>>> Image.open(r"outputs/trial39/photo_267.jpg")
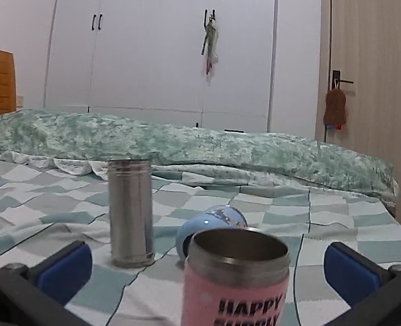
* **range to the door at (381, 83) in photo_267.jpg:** 6.4 feet
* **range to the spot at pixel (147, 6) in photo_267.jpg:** 7.4 feet
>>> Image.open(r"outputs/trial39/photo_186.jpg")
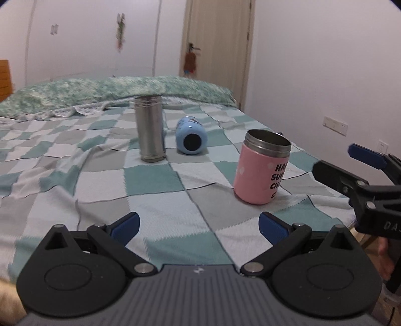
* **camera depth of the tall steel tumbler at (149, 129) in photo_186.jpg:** 1.2 feet
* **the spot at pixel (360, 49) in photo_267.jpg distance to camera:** 6.4 feet
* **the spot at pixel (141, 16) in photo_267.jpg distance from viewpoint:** 7.4 feet
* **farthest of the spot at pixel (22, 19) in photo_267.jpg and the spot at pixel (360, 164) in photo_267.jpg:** the spot at pixel (22, 19) in photo_267.jpg
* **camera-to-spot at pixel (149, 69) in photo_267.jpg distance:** 7.5 feet
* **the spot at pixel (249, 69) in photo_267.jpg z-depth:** 7.0 feet
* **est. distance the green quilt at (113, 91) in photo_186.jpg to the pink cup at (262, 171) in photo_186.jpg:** 3.0 feet
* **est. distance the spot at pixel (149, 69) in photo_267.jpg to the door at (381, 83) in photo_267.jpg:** 4.9 feet
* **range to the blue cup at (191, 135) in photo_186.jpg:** 1.4 feet
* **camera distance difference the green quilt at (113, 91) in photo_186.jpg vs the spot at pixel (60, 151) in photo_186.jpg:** 1.5 feet
